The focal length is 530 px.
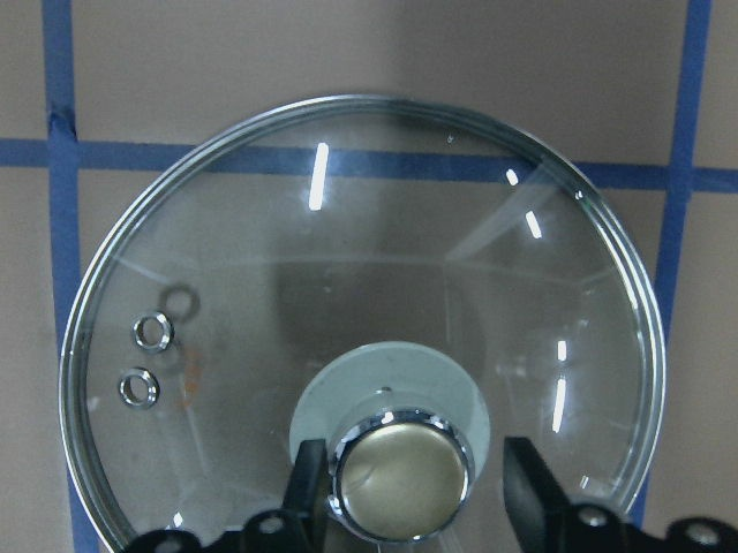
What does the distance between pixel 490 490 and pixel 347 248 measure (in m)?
0.124

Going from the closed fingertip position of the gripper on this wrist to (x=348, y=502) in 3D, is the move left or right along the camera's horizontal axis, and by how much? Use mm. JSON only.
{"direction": "left", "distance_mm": 19}

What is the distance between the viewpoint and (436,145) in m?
0.206

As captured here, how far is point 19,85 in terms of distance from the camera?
18.8cm

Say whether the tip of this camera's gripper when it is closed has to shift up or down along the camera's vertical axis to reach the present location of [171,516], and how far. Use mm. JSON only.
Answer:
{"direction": "down", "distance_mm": 42}

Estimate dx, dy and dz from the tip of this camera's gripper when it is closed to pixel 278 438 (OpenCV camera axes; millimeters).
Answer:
(-51, 9, 59)

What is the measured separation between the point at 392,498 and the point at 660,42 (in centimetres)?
19.6

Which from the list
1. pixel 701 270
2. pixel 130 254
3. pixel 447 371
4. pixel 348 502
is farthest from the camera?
pixel 701 270

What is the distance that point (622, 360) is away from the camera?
0.751 feet

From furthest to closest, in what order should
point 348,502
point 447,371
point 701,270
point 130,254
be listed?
1. point 701,270
2. point 130,254
3. point 447,371
4. point 348,502

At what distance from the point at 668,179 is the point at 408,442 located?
15.4cm

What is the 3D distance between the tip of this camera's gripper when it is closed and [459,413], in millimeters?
26

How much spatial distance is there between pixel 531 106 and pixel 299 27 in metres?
0.093

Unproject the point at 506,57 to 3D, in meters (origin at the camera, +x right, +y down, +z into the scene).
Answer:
(0.051, -0.083, 0.203)

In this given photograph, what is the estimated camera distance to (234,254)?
205 millimetres

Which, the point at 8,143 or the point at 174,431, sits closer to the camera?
the point at 8,143

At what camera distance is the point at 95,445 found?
21.3cm

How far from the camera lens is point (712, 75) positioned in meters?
0.211

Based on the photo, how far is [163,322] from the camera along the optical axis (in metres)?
0.207

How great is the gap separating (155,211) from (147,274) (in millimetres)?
25

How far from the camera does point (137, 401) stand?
0.212 metres

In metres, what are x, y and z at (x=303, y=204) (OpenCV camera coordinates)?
(-0.027, -0.027, 0.205)

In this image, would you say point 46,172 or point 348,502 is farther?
point 46,172

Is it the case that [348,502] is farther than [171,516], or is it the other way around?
[171,516]

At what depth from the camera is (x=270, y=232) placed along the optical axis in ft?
0.673

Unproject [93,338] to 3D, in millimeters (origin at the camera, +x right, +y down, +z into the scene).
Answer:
(-108, 24, 206)

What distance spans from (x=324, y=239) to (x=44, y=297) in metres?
0.108
